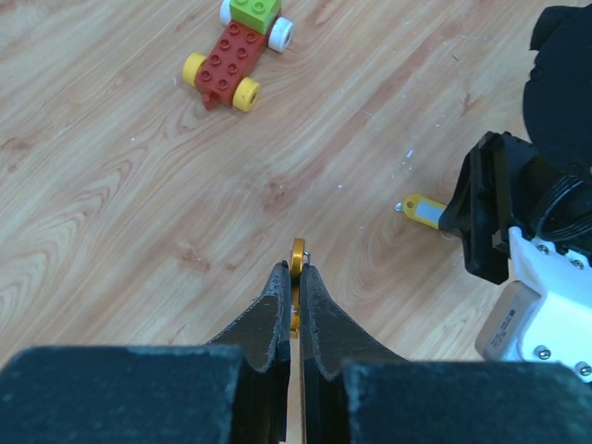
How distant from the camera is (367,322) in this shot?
1.095ft

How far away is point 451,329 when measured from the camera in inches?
13.22

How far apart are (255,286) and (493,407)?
0.309 metres

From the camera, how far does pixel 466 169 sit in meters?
0.286

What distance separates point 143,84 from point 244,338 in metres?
0.334

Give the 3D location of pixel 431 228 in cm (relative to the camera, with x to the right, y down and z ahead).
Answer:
(11.8, 0.5, 34.8)

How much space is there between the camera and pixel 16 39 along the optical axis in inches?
14.02

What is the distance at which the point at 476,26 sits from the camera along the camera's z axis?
37.9 cm

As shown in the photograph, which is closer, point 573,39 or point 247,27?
point 573,39

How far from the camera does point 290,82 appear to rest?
362mm

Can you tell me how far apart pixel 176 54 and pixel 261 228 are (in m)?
0.177

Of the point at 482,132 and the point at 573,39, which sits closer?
the point at 573,39

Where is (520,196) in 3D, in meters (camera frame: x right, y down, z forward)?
(0.121, -0.014, 0.214)

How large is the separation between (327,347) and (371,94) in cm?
32.7

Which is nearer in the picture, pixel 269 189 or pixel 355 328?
pixel 355 328

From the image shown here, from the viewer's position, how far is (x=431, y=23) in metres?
0.377

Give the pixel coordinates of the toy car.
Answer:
(239, 55)

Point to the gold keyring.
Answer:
(299, 252)

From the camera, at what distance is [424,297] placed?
0.339m
